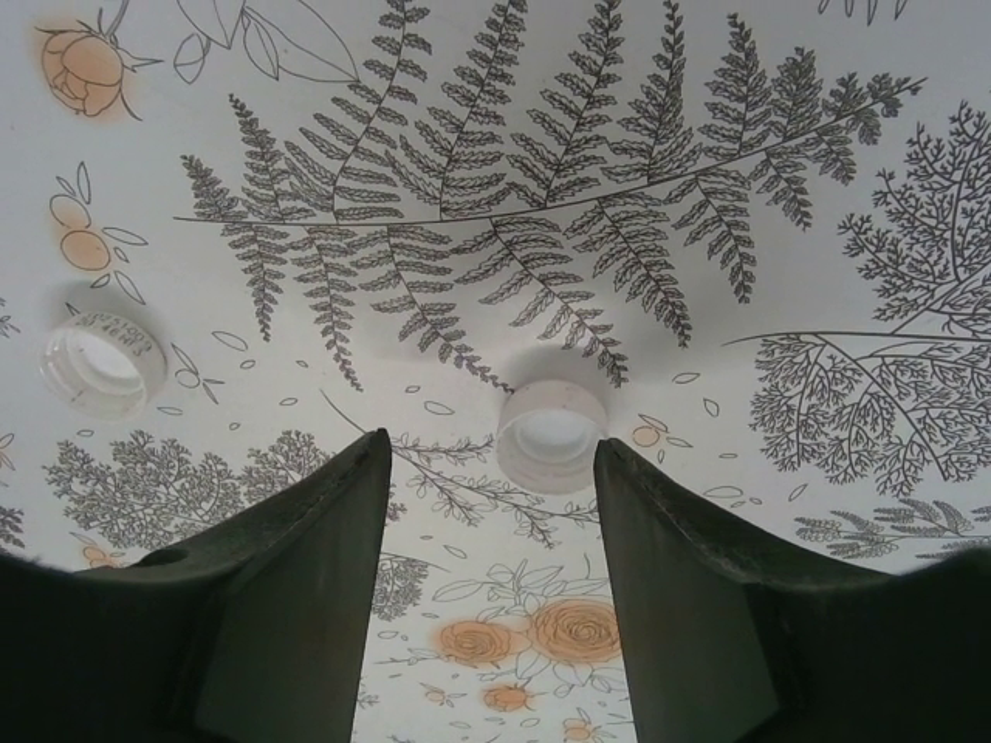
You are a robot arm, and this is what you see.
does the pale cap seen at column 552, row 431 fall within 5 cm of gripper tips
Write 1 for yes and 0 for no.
1

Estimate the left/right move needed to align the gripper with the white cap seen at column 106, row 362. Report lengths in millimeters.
I'd say 110 mm left.

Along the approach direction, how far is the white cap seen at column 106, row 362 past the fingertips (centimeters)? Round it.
Still 3 cm.

